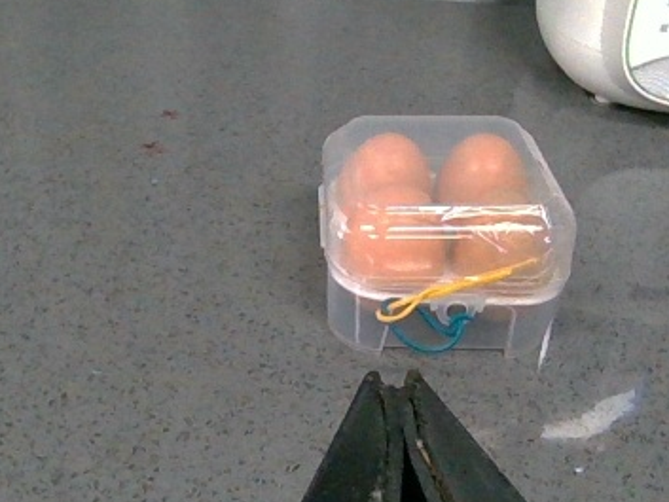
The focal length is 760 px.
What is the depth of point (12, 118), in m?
0.481
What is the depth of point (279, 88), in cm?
53.9
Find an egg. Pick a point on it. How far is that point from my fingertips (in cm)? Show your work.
Where the fingertips would meet: pixel (379, 400), depth ≈ 10.2 cm
Egg: pixel (480, 167), depth ≈ 33.6 cm
Ahead = object depth - fingertip depth = 33.6 - 10.2 = 23.4 cm
Right of the fingertips ≈ 6.5 cm
Down from the fingertips ≈ -5.4 cm
Distance = √(ahead² + right² + down²) = √(23.4² + 6.5² + (-5.4)²) = 24.9 cm
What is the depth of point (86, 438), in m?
0.271
